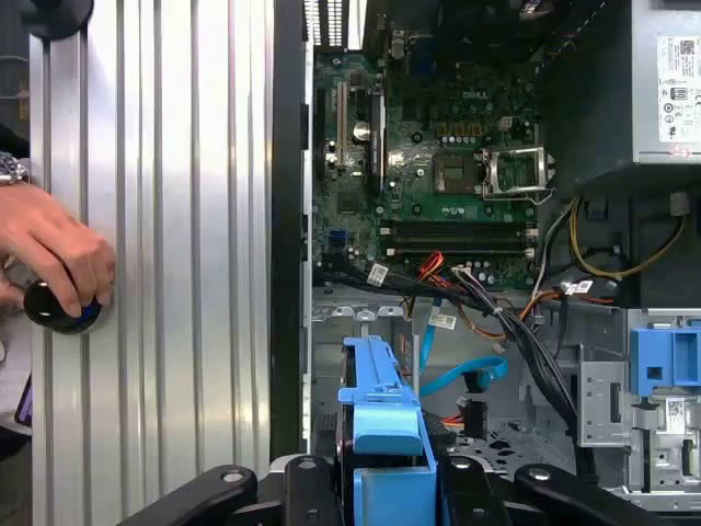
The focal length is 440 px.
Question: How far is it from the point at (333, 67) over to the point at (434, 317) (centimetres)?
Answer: Close to 27.7 cm.

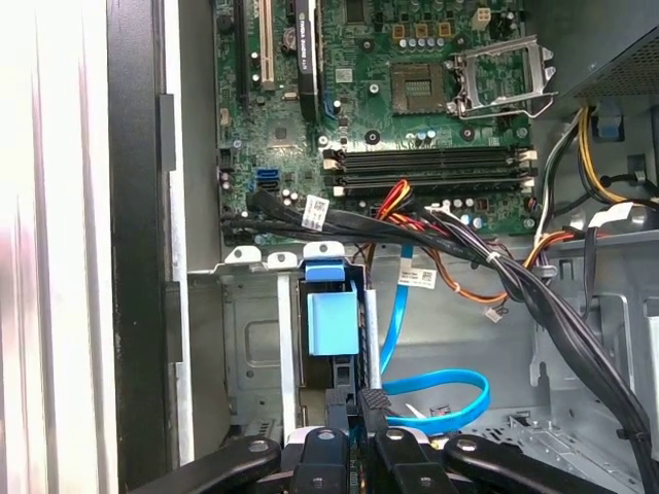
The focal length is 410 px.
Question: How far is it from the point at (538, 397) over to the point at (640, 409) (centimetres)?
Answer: Close to 13.6 cm.

